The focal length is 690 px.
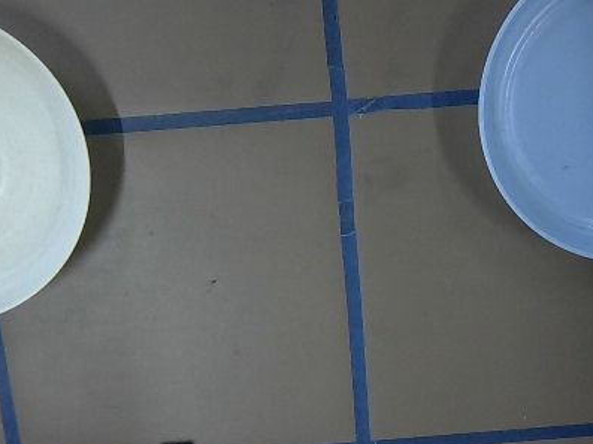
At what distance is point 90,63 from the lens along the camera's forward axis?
0.457 m

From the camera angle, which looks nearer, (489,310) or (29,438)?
(489,310)

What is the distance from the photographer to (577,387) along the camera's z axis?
47.8cm

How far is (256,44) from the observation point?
446 millimetres

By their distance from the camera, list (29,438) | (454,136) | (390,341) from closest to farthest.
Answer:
(454,136)
(390,341)
(29,438)

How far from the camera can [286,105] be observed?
45.3cm

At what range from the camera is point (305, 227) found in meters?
0.469

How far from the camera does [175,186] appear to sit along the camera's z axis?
46.9 cm

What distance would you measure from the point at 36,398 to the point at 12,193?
14.7 cm

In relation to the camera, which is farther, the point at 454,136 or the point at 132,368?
the point at 132,368

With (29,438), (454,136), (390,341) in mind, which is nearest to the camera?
(454,136)

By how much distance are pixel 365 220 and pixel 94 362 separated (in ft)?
0.699

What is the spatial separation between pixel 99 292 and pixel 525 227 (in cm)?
29.4

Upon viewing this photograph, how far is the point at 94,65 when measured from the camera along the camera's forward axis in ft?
1.498

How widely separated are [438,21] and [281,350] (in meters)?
0.246

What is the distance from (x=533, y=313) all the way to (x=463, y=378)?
6.8cm

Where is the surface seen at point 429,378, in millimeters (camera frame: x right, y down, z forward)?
(94, 111, 484)

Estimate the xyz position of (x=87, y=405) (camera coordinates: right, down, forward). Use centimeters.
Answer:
(-14.6, 12.9, 50.6)

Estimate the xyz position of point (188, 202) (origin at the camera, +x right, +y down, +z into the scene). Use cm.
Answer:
(-7.2, -1.3, 47.1)

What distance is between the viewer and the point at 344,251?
470mm

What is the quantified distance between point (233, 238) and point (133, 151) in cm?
8.7

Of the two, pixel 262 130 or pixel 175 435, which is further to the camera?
pixel 175 435

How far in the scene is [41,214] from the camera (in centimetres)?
47.2
